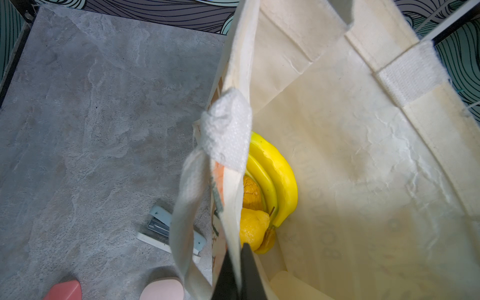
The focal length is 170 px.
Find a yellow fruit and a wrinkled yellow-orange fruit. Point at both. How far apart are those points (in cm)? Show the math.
Yellow fruit: pixel (264, 152), depth ≈ 26.0 cm
Wrinkled yellow-orange fruit: pixel (270, 234), depth ≈ 26.8 cm
Gap across the image ≈ 12.3 cm
Depth gap = 26.8 − 26.0 = 0.8 cm
Distance = √(gap across the image² + depth gap²) = √(12.3² + 0.8²) = 12.3 cm
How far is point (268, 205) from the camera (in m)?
0.275
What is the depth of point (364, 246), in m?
0.207
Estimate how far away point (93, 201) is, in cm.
27.6
